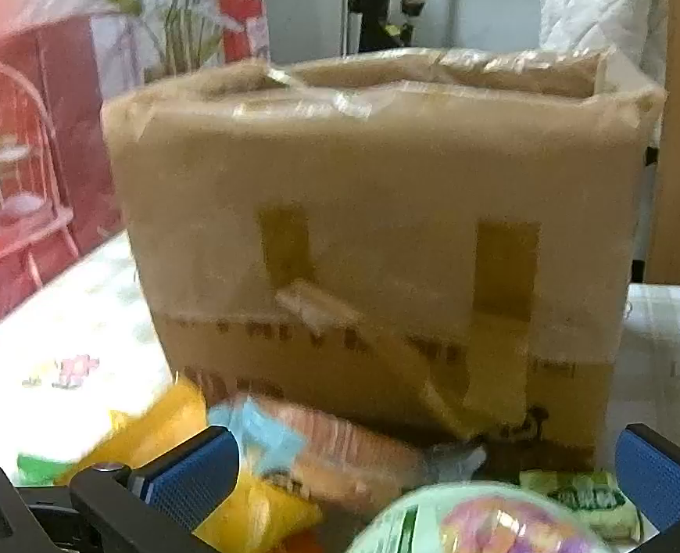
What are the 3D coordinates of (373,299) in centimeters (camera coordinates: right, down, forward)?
(1.7, 1.2, 30.5)

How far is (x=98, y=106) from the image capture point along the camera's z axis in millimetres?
1035

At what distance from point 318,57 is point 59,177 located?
0.96m

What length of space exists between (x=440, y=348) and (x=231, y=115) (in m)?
0.16

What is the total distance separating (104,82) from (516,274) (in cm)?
100.7

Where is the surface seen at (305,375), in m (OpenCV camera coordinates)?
(-0.022, 0.060, 0.353)

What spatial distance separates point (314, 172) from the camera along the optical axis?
0.28 metres

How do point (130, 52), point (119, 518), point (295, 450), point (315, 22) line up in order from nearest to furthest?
point (119, 518) < point (295, 450) < point (130, 52) < point (315, 22)

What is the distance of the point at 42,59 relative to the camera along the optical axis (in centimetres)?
92.7

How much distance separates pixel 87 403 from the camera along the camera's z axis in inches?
17.89

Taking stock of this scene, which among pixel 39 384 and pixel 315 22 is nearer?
pixel 39 384

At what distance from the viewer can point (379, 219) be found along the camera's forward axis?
0.918 feet

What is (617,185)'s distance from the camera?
23.0cm

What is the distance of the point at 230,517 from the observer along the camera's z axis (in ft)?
0.85

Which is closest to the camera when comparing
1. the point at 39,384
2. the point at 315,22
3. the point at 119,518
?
the point at 119,518

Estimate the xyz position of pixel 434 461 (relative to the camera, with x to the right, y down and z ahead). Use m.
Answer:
(0.053, 0.107, 0.324)

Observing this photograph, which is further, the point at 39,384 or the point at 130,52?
the point at 130,52

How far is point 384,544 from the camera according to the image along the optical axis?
200mm

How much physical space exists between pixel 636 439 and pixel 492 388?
0.499 ft

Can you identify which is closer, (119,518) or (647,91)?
(119,518)

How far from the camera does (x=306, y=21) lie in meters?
1.66

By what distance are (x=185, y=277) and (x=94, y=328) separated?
267 millimetres

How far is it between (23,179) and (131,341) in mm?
647
